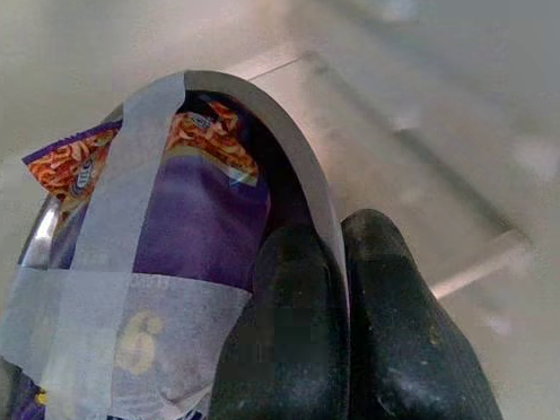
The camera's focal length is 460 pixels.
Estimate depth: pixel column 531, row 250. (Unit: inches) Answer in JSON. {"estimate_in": 6.8}
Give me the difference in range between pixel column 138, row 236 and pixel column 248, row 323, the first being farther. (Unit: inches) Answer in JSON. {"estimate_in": 1.9}
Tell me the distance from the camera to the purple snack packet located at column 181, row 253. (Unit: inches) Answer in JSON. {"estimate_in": 4.2}
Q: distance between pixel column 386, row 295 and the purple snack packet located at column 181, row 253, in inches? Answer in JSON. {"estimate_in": 2.2}
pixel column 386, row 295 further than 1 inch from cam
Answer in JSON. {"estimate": true}
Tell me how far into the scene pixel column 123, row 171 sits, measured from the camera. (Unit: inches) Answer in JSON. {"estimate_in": 5.0}
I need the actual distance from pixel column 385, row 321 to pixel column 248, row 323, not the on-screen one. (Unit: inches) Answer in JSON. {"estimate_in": 0.8}
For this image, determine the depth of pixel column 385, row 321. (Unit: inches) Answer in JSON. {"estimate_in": 2.4}
